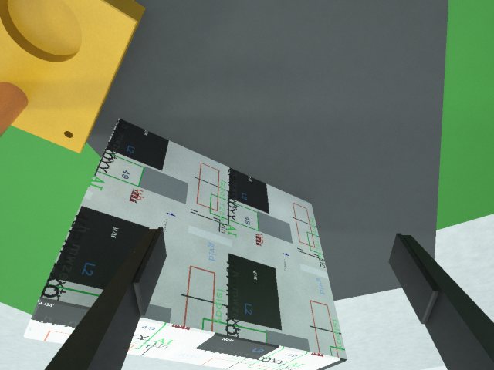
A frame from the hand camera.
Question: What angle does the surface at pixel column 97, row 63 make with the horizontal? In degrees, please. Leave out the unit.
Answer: 0

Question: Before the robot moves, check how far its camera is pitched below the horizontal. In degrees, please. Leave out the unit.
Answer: 45

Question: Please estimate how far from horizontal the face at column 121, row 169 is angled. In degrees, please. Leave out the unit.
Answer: 90

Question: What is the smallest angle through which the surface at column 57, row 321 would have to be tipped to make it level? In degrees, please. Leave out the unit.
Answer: 0

